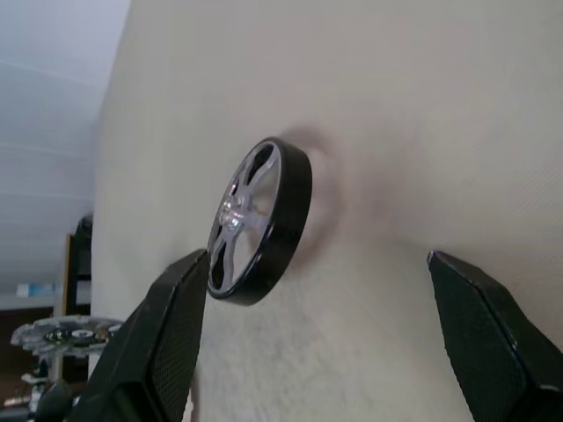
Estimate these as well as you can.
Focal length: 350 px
### The spot at column 455, row 213 or the rotor at column 259, row 219, which one's closer?
The spot at column 455, row 213.

### Measure the rotor at column 259, row 219 to the spot at column 508, row 397, straight line.
9.4 cm.

### Any idea how far the spot at column 289, row 228 is from the spot at column 455, row 213?
5.4 cm.

### Between the spot at column 260, row 167 and the spot at column 508, row 397, which is nearer the lens?
The spot at column 508, row 397.

### Estimate the camera's range to the spot at column 289, row 228.
12.7 cm.

### Compute the depth of the spot at column 273, row 320 in camera coordinates.
16.9 cm.

### How far away from the viewer does the spot at column 427, row 229 sit?
10.6 cm.

### Is the spot at column 518, row 333 less than 3 cm from the camera? Yes or no?
No.

